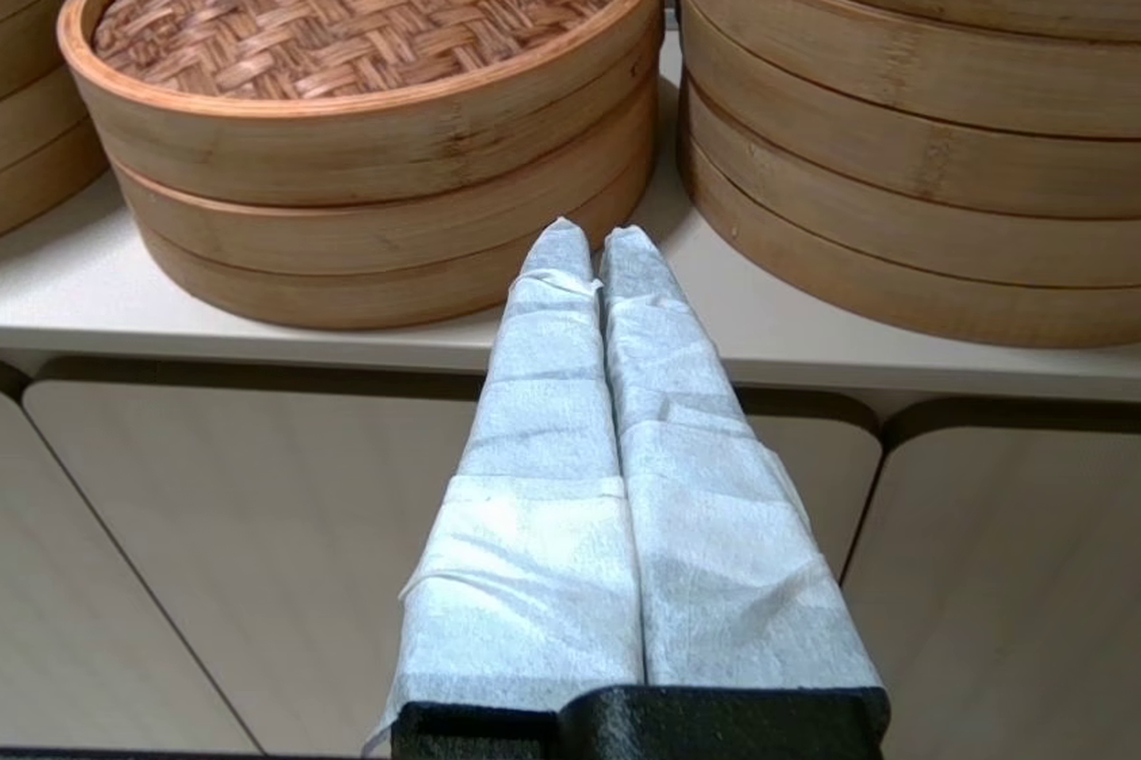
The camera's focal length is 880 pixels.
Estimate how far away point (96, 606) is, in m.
0.64
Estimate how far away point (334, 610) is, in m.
0.58
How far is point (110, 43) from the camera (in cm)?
37.8
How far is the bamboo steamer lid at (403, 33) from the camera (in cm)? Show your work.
Physical size ≈ 23.7 cm
Edge pixels: (76, 76), (660, 0)
Apparent size = √((660 − 76)² + (76 − 0)²) = 589 px
Depth = focal length × physical size ÷ apparent size = 880 × 23.7 ÷ 589 = 35.4 cm
